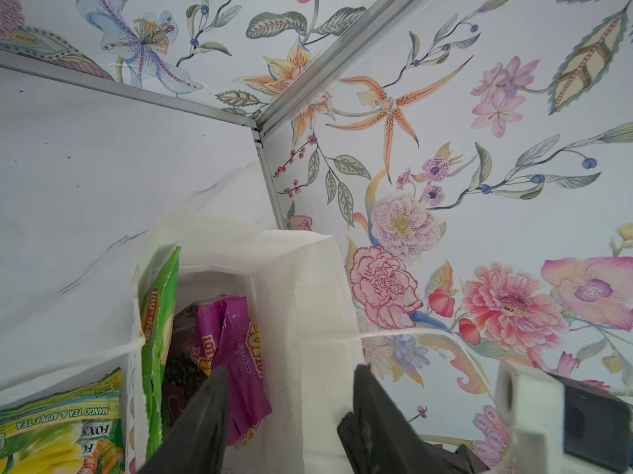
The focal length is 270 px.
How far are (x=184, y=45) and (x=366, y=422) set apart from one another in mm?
527

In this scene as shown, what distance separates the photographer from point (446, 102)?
0.433 metres

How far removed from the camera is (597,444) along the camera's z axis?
0.139 meters

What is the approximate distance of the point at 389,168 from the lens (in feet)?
1.629

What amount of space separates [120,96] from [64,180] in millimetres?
159

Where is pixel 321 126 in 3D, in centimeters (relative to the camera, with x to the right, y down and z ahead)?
(0.9, -22.3, 57.2)

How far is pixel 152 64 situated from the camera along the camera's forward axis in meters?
0.416

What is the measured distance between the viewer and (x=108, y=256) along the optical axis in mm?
319

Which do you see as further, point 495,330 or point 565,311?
point 495,330

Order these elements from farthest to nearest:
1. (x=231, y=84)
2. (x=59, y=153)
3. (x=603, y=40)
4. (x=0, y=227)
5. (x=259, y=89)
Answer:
1. (x=259, y=89)
2. (x=231, y=84)
3. (x=603, y=40)
4. (x=59, y=153)
5. (x=0, y=227)

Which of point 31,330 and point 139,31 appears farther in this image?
point 139,31

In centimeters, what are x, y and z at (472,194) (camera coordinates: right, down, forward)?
(23.3, -6.1, 42.7)

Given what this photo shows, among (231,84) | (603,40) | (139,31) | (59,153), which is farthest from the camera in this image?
(231,84)

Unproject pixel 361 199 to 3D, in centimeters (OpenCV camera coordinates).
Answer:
(8.5, -7.0, 53.6)

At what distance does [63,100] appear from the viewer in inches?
12.71

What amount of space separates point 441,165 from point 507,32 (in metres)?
0.177

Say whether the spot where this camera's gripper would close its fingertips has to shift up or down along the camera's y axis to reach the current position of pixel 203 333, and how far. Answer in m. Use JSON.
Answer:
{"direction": "down", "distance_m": 0.042}

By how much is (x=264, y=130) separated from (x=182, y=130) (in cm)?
23.1

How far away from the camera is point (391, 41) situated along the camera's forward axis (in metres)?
0.471

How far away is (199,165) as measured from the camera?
1.500 ft

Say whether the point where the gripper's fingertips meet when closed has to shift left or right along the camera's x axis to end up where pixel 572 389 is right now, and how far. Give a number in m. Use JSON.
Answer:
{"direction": "right", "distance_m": 0.136}

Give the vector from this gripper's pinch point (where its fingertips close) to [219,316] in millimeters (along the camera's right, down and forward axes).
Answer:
(-95, 31, 181)

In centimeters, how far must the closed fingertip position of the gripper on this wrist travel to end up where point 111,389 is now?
29.4

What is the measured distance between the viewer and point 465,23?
408 millimetres

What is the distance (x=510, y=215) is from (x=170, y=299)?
44.2 centimetres

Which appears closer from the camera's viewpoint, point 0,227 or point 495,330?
point 0,227

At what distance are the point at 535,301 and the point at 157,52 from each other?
2.168ft
